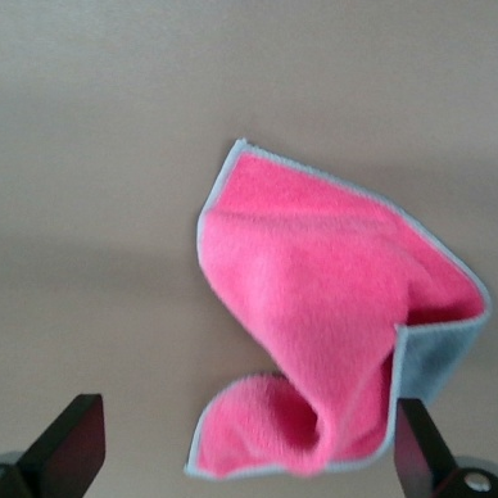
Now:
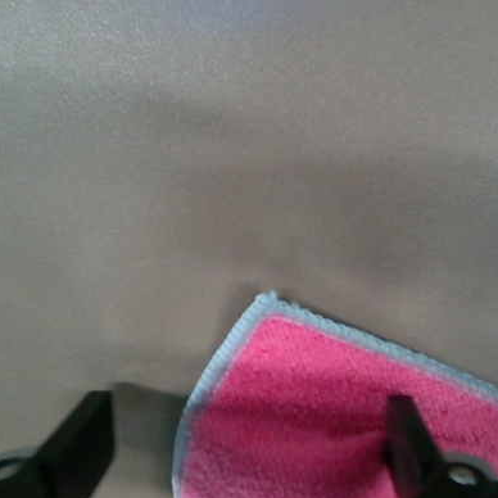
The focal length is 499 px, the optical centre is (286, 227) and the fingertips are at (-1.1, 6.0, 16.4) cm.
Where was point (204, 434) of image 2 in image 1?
[211, 221]
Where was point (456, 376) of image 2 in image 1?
[345, 184]
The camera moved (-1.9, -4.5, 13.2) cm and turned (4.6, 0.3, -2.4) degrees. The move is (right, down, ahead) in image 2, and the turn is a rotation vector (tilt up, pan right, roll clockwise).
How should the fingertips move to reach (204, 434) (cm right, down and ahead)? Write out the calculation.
Same point in image 1: (211, 221)
Lens distortion: small
Without the rotation = (211, 221) rotated by (-4.6, -0.3, 2.4) degrees = (208, 258)
Parallax in y = 258 − 434 = -176 px
Pixels from centre = 258 − 227 = 31 px
Depth = (focal length × move down − pixels from centre × move ahead) ÷ parallax = (499 × (-4.5) − 31 × 13.2) ÷ (-176) = (-2245.5 − 409.2) ÷ (-176) = -2654.7 ÷ (-176) = 15.1 cm
Right of the camera = (x − centre x) × depth ÷ focal length = (204 − 286) × 15.1 ÷ 499 = -2.5 cm
Down from the camera = (y − centre y) × depth ÷ focal length = (434 − 227) × 15.1 ÷ 499 = 6.3 cm
Offset = (right, down, depth) − fingertips = (-2.5, 6.3, 15.1) − (-1.1, 6.0, 16.4) = (-1.4, 0.3, -1.3) cm
Between the fingers? yes
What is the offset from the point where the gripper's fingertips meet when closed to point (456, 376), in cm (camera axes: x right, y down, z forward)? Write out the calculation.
Same point in image 1: (345, 184)
Lens distortion: small
Without the rotation = (345, 184) rotated by (-4.6, -0.3, 2.4) degrees = (343, 227)
Parallax in y = 227 − 376 = -149 px
Pixels from centre = 227 − 227 = 0 px
Depth = (focal length × move down − pixels from centre × move ahead) ÷ parallax = (499 × (-4.5) − 0 × 13.2) ÷ (-149) = (-2245.5 − 0) ÷ (-149) = -2245.5 ÷ (-149) = 15.1 cm
Right of the camera = (x − centre x) × depth ÷ focal length = (456 − 286) × 15.1 ÷ 499 = 5.1 cm
Down from the camera = (y − centre y) × depth ÷ focal length = (376 − 227) × 15.1 ÷ 499 = 4.5 cm
Offset = (right, down, depth) − fingertips = (5.1, 4.5, 15.1) − (-1.1, 6.0, 16.4) = (6.2, -1.5, -1.3) cm
Between the fingers? no
